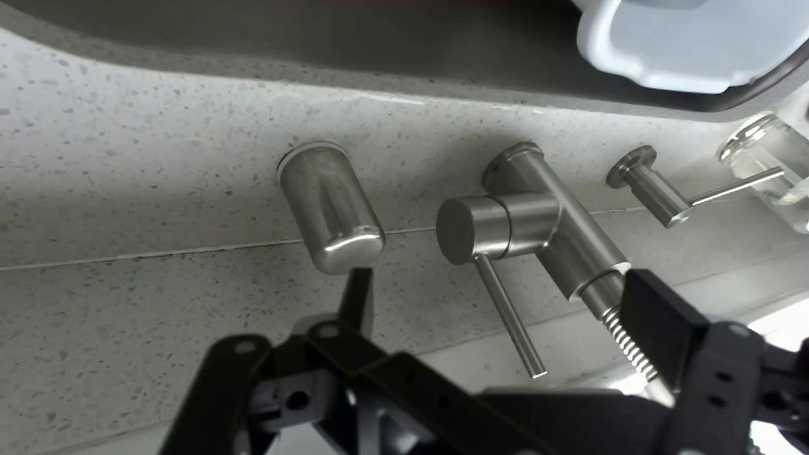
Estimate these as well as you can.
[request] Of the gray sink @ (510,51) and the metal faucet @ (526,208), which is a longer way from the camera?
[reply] the gray sink
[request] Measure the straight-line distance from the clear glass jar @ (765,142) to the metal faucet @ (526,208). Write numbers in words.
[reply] thirty-five centimetres
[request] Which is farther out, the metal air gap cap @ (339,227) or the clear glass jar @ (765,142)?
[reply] the clear glass jar
